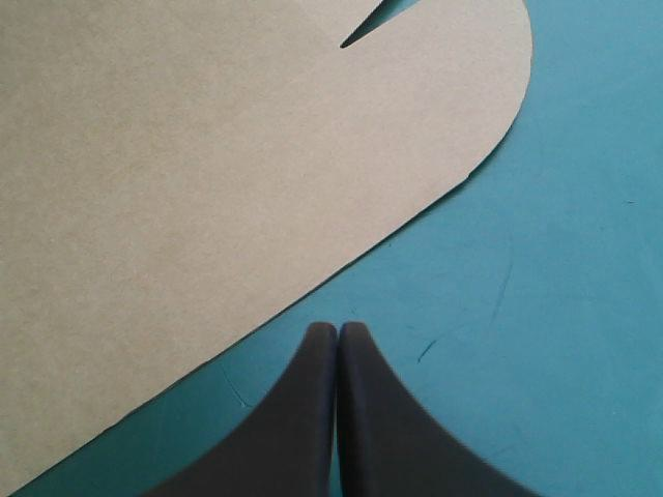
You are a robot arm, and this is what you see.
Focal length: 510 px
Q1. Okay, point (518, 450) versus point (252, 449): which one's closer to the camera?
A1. point (252, 449)

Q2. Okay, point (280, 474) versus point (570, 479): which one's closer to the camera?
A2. point (280, 474)

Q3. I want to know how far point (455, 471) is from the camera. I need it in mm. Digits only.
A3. 65

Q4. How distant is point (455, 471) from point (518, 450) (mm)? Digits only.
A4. 151

